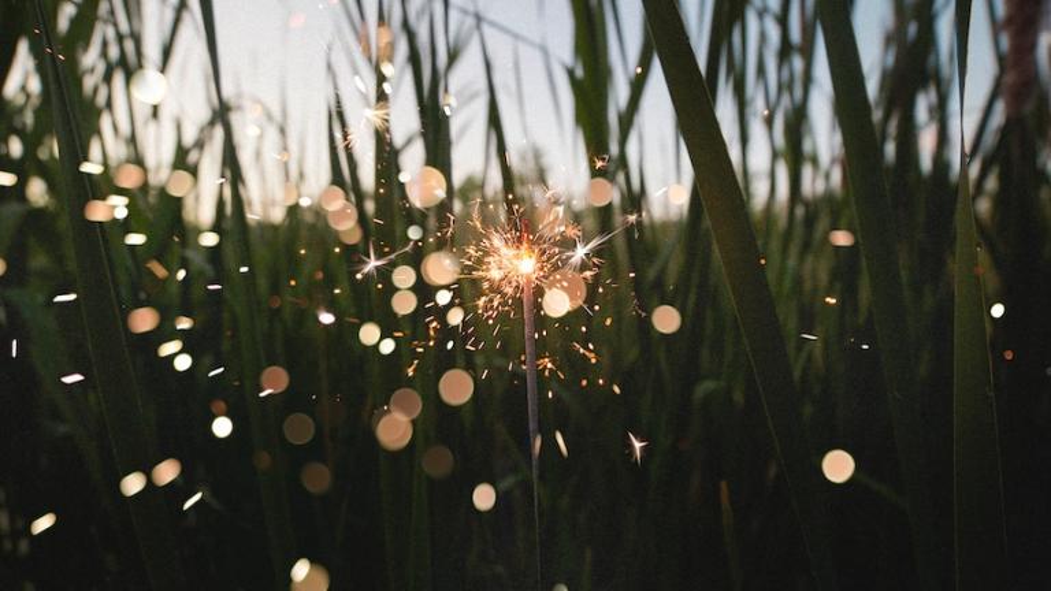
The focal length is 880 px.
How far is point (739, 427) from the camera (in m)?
0.39
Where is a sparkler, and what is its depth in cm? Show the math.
Location: (517, 282)
Edges: (520, 211), (537, 578)
Span in pixels = √((537 − 520)² + (578 − 211)²) = 367 px
True span ≈ 15.5 cm
Depth = focal length × true span / span in pixels = 880 × 15.5 / 367 = 37.2 cm
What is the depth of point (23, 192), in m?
0.41
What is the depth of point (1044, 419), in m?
0.38
